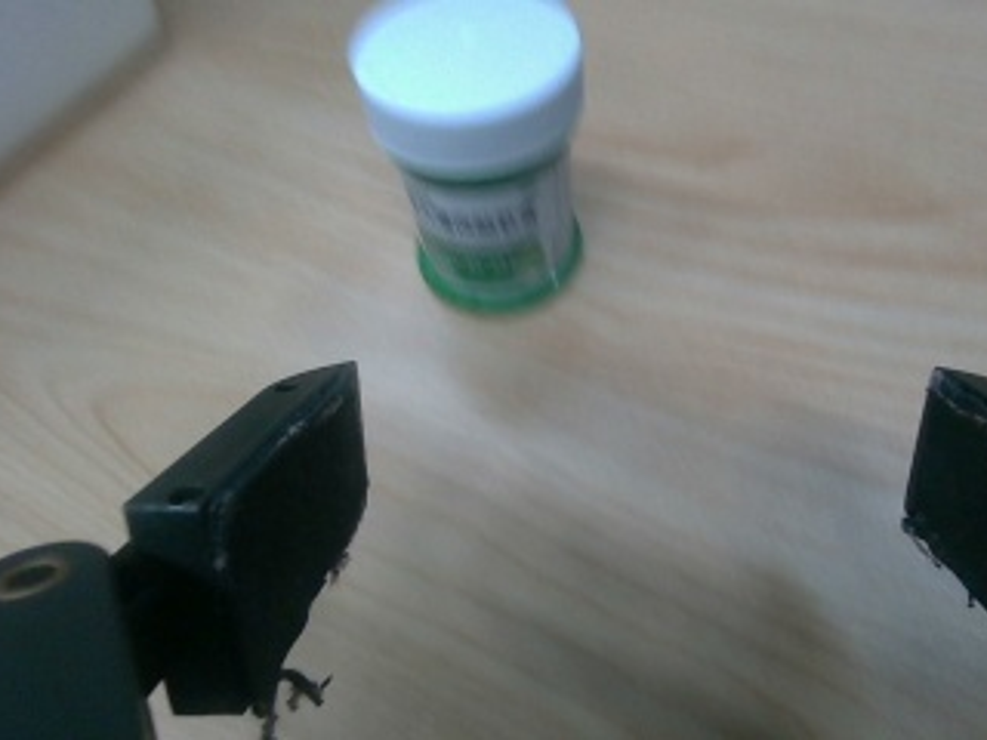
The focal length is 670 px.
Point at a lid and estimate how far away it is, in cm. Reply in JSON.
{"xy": [467, 75], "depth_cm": 11.3}
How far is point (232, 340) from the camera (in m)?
0.151
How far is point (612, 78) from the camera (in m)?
0.198
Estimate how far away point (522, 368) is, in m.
0.146
